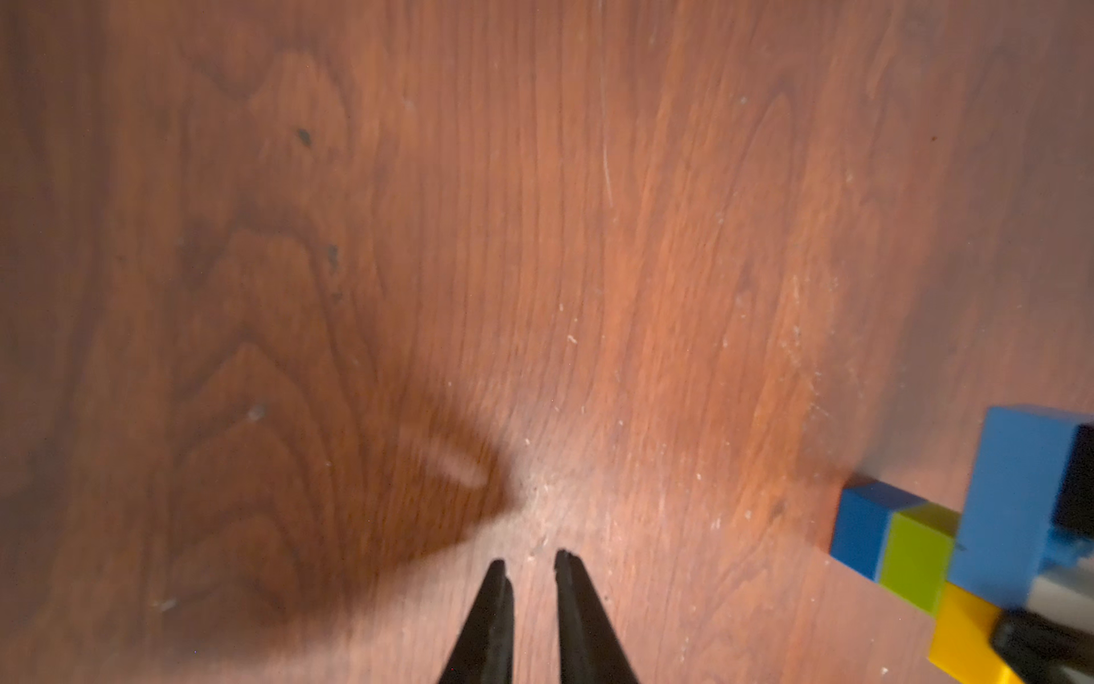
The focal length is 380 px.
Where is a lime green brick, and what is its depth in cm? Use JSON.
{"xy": [925, 525], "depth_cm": 14.8}
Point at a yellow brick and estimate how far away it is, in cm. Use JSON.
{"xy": [963, 654], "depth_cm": 13.4}
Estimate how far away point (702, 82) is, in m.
0.112
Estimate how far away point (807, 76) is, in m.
0.127
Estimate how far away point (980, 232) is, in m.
0.182
